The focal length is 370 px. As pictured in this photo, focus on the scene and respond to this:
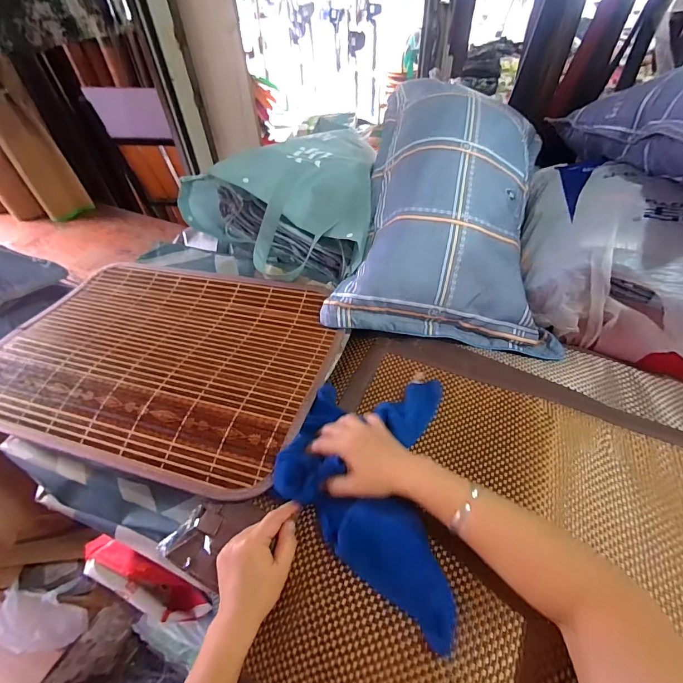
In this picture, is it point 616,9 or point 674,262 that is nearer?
point 674,262

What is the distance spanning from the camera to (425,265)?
624 millimetres

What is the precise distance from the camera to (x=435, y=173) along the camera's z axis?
25.70 inches

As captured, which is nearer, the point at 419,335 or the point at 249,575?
the point at 249,575

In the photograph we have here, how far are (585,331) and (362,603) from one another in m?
0.542

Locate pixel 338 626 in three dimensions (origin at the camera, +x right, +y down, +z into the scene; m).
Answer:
(-0.003, 0.295, 0.384)

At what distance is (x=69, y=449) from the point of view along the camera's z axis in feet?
1.808

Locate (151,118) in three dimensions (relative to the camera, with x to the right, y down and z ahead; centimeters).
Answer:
(-69.5, -81.7, 135.8)

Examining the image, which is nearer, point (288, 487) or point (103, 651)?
point (288, 487)

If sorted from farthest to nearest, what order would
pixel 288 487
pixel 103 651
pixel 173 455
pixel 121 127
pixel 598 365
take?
pixel 121 127 > pixel 103 651 > pixel 598 365 > pixel 173 455 > pixel 288 487

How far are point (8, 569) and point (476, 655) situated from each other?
1.268m

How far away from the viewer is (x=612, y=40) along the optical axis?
793mm

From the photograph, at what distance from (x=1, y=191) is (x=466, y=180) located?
1895mm

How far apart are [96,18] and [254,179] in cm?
93.5

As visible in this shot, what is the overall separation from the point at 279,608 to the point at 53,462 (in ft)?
1.503

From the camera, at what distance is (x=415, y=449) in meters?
0.514

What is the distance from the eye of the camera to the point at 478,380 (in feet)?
1.948

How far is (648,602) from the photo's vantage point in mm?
301

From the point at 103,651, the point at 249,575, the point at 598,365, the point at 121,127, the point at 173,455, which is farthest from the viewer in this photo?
the point at 121,127

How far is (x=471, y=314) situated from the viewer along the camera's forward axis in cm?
62.9

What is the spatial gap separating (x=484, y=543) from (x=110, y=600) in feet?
3.833

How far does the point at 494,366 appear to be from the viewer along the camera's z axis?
0.617 m

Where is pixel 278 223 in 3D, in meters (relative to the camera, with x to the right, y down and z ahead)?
(-0.124, -0.233, 0.732)
